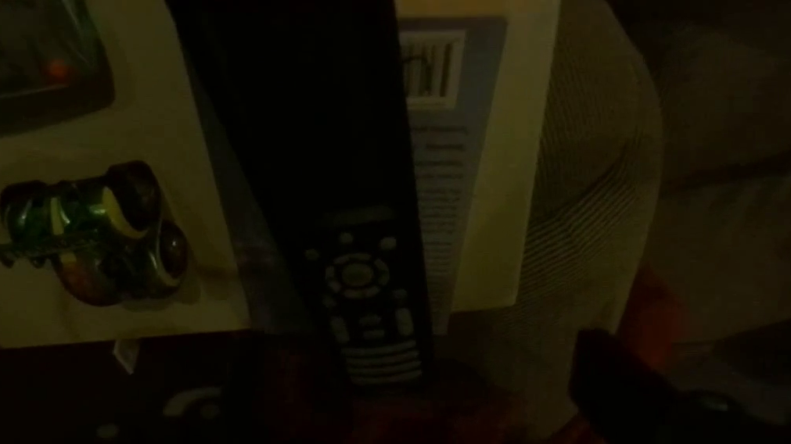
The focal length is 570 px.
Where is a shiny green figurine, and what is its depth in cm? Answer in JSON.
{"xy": [95, 235], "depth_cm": 23.7}
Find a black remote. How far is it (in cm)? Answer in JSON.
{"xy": [354, 235], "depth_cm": 21.3}
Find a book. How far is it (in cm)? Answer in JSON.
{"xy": [459, 165], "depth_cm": 22.0}
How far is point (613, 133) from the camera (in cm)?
48.4
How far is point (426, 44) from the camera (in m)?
0.18
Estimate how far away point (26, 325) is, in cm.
37.1
